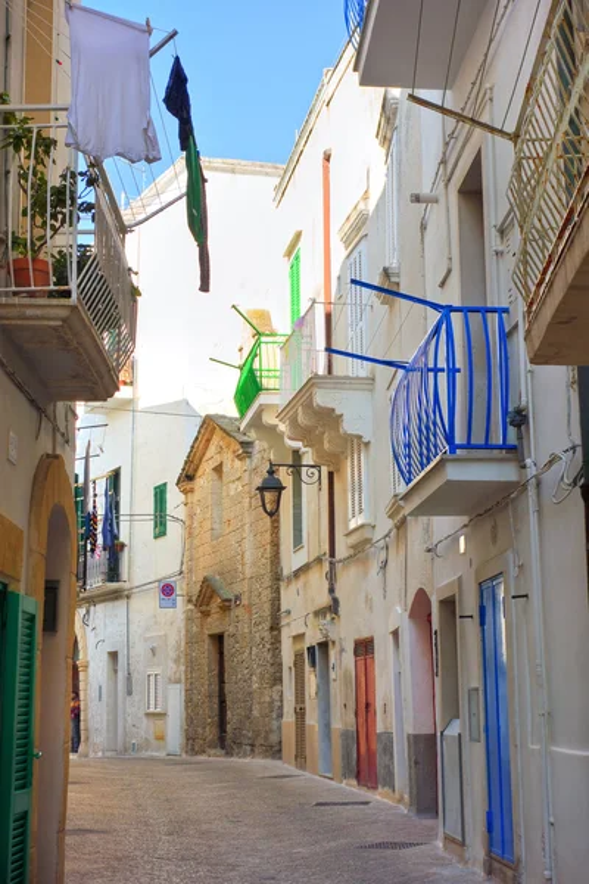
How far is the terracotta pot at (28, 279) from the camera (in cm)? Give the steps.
Edge pixels: (34, 258), (34, 296)
Actual size ≈ 22.3 cm
Size in the image = 296 − 258 = 38 px
Focal length ≈ 1260 px
Distance from the camera = focal length × actual size / size in the image = 1260 × 22.3 / 38 = 739.4 cm
